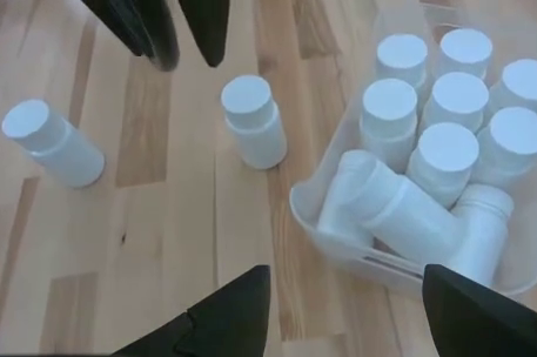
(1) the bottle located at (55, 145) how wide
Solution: Probably around 3.9 cm.
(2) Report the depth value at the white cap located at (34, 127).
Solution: 27.4 cm, roughly.
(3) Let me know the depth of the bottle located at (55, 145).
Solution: Maybe 28.9 cm.
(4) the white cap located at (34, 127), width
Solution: Maybe 4.0 cm.
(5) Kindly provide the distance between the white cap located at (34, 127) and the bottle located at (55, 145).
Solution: Straight line: 1.9 cm.
